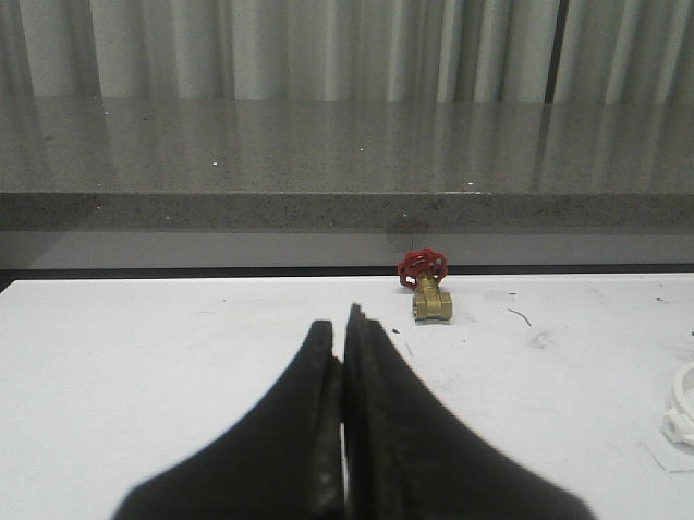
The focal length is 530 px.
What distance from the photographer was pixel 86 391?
405 millimetres

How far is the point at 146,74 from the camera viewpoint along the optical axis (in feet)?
3.55

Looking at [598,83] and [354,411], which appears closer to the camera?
[354,411]

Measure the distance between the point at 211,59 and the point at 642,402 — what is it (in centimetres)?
99.7

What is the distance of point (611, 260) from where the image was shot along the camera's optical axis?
59.8 cm

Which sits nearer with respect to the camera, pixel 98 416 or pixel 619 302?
pixel 98 416

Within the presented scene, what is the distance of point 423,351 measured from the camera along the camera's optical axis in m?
0.46

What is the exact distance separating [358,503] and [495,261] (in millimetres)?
538

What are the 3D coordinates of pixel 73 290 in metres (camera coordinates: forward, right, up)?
(0.545, -0.275, -0.030)

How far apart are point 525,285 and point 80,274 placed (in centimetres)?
47.6

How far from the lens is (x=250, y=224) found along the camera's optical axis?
561mm

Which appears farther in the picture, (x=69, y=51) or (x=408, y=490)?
(x=69, y=51)

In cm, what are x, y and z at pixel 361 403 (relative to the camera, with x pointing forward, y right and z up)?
(8.9, 0.2, -2.4)

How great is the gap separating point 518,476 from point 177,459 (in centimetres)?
32.6

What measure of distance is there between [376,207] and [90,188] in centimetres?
29.3

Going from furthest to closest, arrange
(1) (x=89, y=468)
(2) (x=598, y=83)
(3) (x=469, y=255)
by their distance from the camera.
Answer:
(2) (x=598, y=83)
(3) (x=469, y=255)
(1) (x=89, y=468)

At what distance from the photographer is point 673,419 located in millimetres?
366

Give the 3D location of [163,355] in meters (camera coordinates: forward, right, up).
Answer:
(0.447, -0.151, -0.079)

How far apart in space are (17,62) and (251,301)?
893 mm

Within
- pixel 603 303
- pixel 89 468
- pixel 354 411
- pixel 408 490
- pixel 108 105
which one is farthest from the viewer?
pixel 108 105

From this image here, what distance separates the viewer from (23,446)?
0.35m

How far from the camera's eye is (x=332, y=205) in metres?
0.56

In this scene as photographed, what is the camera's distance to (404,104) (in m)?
1.10
